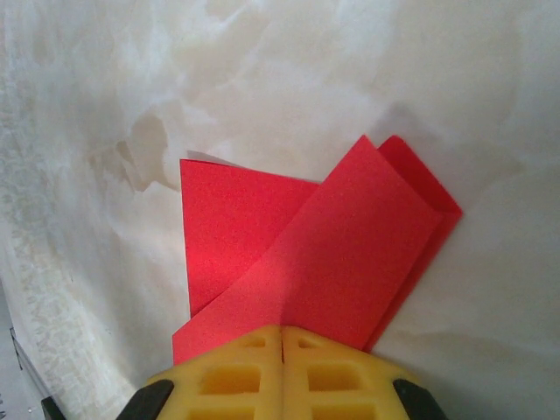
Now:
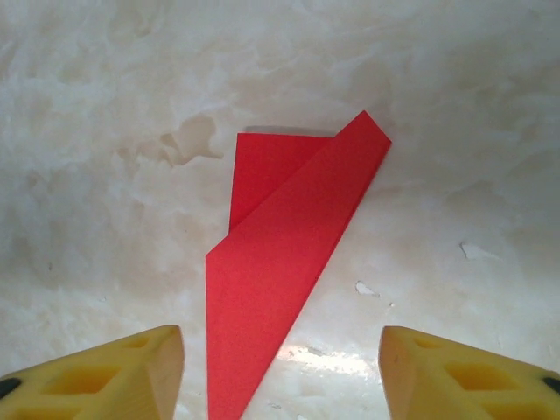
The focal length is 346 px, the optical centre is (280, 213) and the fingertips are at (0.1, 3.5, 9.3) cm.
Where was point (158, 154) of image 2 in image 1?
[119, 170]
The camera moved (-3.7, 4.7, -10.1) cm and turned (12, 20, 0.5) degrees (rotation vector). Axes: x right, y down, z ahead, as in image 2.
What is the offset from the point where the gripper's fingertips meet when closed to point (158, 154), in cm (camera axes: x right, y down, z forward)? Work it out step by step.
In image 1: (119, 170)
Lens distortion: small
Without the rotation = (119, 170) rotated by (-12, -20, -0.5) degrees = (-64, 244)
Shift in x = -64 - 158 = -222 px
Pixels from centre = -64 - 280 = -344 px
Depth = (focal length * move right - pixels from centre * move ahead) / shift = (346 * (-3.7) - (-344) * (-10.1)) / (-222) = (-1280.2 - 3474.4) / (-222) = -4754.6 / (-222) = 21.4 cm
Right of the camera = (x - centre x) * depth / focal length = (158 - 280) * 21.4 / 346 = -7.5 cm
Down from the camera = (y - centre y) * depth / focal length = (154 - 213) * 21.4 / 346 = -3.6 cm
From the fingertips = (right, down, depth) - fingertips = (-7.5, -3.6, 21.4) - (0.1, 3.5, 9.3) = (-7.6, -7.1, 12.1) cm
Between the fingers? no
